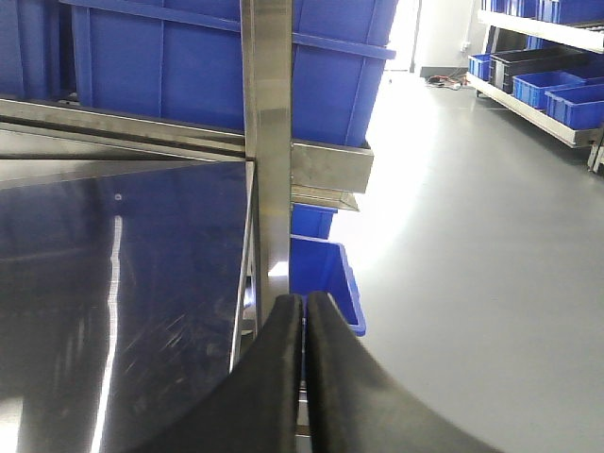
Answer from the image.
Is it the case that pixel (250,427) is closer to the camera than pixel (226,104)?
yes

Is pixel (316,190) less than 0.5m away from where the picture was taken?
no

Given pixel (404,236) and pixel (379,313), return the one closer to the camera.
Pixel (379,313), by the look of it.

